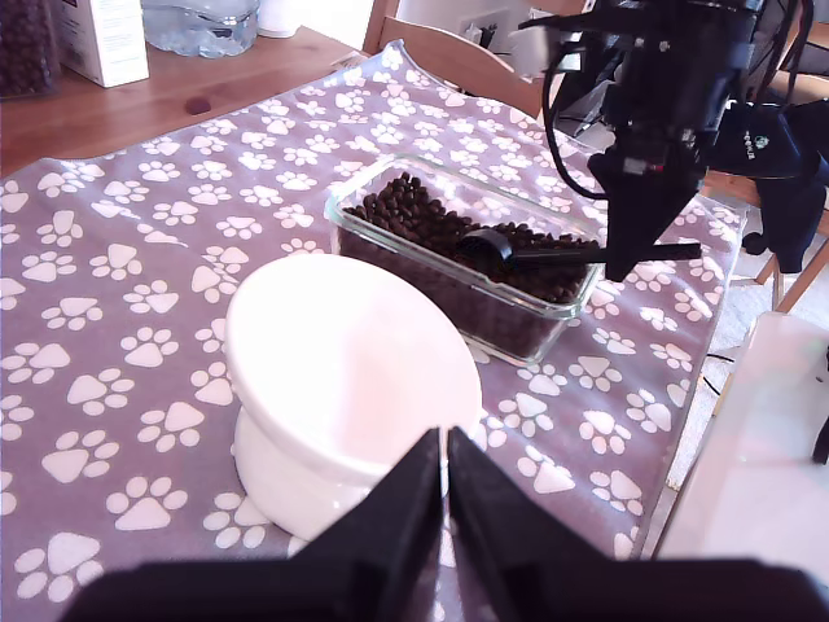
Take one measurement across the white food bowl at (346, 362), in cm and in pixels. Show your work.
Physical size ≈ 12.5 cm
Edges: (235, 436), (433, 304)
Size in the image = √((433 - 235)² + (436 - 304)²) = 238 px
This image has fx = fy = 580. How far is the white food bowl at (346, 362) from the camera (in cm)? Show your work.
Depth = focal length × physical size / size in the image = 580 × 12.5 / 238 = 30.5 cm
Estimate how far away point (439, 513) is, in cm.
11.7
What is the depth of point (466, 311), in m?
0.384
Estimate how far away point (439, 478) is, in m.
0.112
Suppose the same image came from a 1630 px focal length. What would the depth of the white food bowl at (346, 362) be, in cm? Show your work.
Depth = focal length × physical size / size in the image = 1630 × 12.5 / 238 = 85.6 cm
